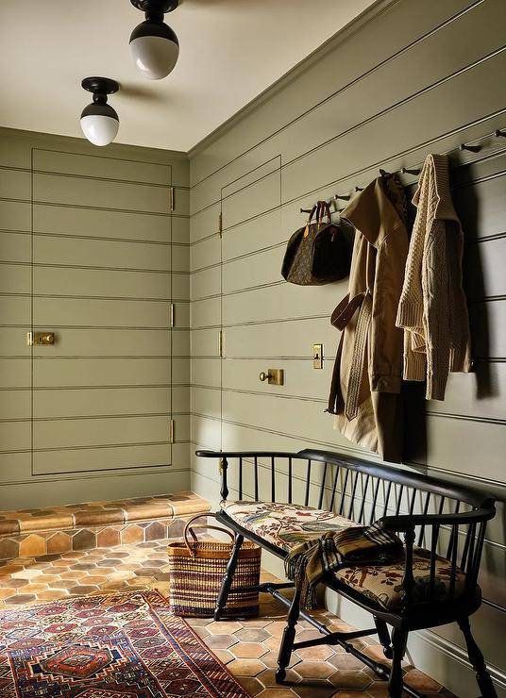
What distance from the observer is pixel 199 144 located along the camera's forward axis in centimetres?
469

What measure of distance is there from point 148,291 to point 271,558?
7.00 feet

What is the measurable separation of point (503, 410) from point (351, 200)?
44.4 inches

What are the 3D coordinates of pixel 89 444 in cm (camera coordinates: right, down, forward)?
(-113, 66, 465)

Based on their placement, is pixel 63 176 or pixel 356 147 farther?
pixel 63 176

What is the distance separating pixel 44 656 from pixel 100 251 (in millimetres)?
2819

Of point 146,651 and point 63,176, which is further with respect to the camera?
point 63,176

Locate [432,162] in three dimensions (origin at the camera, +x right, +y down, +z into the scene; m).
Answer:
(0.62, -0.64, 2.32)

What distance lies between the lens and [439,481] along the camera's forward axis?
235 cm

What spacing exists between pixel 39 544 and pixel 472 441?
2.82 m

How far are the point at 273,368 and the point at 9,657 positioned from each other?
1886mm

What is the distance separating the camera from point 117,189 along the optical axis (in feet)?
15.7

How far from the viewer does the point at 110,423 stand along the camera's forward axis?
4.72 meters

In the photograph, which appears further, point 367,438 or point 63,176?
point 63,176

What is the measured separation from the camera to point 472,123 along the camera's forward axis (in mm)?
2299

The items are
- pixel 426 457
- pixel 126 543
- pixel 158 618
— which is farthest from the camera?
pixel 126 543

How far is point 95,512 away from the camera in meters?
4.29

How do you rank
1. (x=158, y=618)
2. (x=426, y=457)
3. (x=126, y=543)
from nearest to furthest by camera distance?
1. (x=426, y=457)
2. (x=158, y=618)
3. (x=126, y=543)

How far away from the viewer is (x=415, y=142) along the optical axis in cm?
259

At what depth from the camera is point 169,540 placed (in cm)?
435

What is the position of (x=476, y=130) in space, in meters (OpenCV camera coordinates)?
(0.76, -0.74, 2.28)

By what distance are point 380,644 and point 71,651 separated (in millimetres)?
1259

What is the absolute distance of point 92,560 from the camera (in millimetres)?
3939
